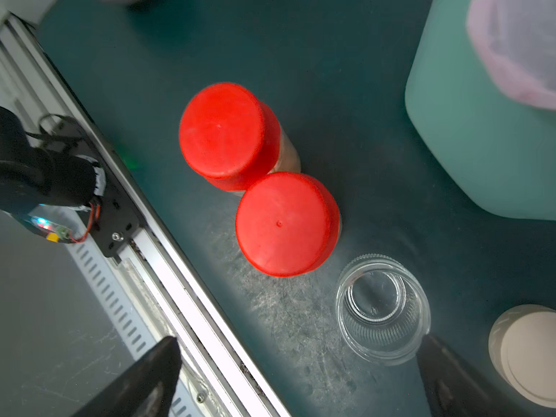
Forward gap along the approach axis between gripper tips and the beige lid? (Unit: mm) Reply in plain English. The axial distance from the jaws to the beige lid is 85 millimetres.
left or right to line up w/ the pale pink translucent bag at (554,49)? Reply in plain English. Horizontally, the pale pink translucent bag is offset from the gripper to the right.
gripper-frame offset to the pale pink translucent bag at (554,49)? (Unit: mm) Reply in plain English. The TCP reaches the pale pink translucent bag at (554,49) after a tool-frame translation of 82 millimetres to the right, 97 millimetres up and 30 millimetres forward.
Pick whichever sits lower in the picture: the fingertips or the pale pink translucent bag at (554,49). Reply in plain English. In the picture, the fingertips appear lower than the pale pink translucent bag at (554,49).
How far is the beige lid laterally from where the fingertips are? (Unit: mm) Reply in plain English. The side offset from the fingertips to the beige lid works out to 229 millimetres to the right.
